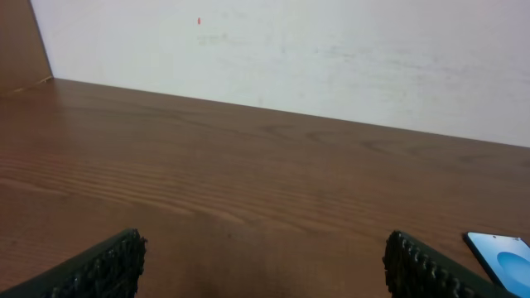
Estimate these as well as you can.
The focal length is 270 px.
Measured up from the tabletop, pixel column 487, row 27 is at 22.6 cm.
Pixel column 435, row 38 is 19.7 cm above the tabletop.
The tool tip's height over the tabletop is 16.5 cm.
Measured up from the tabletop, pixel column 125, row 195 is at 0.0 cm.
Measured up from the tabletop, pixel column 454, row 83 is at 11.7 cm.
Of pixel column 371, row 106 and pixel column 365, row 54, pixel column 371, row 106 is lower.
